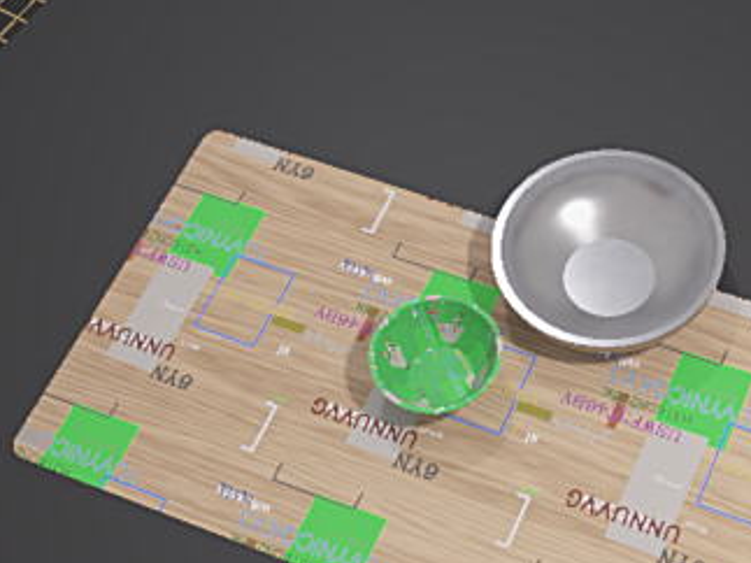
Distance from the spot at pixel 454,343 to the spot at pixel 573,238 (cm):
10.9 cm
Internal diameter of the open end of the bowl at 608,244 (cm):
13.6 cm
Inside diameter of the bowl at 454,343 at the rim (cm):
7.6 cm
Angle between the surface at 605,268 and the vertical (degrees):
90 degrees
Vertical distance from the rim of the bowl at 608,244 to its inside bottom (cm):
3.8 cm
